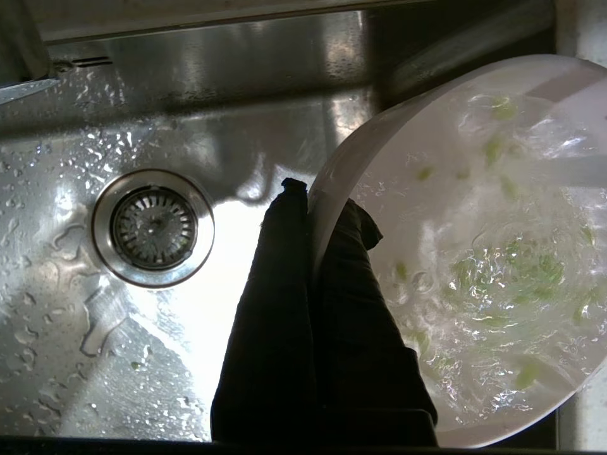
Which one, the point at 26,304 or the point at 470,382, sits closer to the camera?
the point at 470,382

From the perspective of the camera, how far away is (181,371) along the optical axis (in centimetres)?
41.5

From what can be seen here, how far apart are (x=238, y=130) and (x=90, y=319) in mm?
231

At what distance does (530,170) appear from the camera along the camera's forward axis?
0.159 metres

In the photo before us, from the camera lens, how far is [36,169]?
34.5 cm

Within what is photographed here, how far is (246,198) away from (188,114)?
9.3 centimetres

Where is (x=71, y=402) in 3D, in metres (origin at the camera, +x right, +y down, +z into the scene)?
(-0.236, 0.178, 0.397)

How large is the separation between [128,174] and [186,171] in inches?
2.06

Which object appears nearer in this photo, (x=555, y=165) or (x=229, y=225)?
(x=555, y=165)

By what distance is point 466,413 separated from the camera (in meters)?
0.158

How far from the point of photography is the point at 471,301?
0.165 metres

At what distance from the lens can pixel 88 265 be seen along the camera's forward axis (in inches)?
14.67

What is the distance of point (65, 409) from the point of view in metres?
0.397

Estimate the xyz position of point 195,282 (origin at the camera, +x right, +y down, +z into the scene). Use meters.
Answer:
(-0.106, 0.054, 0.399)

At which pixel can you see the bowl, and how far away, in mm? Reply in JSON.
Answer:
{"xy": [602, 349], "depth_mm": 158}

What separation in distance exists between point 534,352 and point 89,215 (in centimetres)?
35.2

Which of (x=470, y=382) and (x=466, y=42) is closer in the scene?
(x=470, y=382)

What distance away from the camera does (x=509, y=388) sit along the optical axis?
0.161 metres
